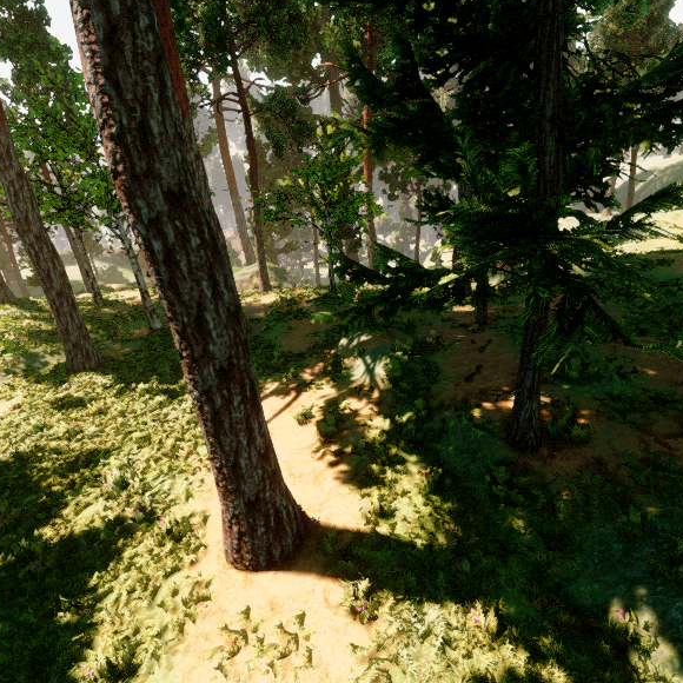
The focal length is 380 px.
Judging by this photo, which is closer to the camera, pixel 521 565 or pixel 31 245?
pixel 521 565

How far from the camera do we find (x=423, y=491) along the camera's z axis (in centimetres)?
688

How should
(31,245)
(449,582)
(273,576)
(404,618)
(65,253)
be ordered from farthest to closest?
1. (65,253)
2. (31,245)
3. (273,576)
4. (449,582)
5. (404,618)

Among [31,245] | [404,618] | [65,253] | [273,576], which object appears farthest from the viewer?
[65,253]

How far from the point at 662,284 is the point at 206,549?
16564mm

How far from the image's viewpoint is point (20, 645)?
5246 millimetres

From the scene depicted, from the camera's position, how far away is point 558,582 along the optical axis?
5.02 metres

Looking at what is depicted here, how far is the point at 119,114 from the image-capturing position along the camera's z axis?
12.4 ft

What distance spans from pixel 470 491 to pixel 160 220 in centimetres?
638

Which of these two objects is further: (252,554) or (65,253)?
(65,253)

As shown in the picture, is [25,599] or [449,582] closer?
[449,582]

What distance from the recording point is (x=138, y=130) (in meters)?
3.86

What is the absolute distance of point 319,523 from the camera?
6.52 m

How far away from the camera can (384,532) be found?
20.1 feet

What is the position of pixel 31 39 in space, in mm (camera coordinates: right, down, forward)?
(-18391, -17859, 21826)

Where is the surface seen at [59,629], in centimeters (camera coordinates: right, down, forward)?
(-421, 430, 546)

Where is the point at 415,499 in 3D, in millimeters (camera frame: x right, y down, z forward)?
(1291, 2809, 6699)

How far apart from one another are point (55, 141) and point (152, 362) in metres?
11.1

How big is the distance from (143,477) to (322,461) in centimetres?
422

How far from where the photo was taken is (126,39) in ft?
12.0

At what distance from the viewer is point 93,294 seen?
78.0ft

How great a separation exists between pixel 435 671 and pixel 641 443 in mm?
5111

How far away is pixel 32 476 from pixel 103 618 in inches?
220
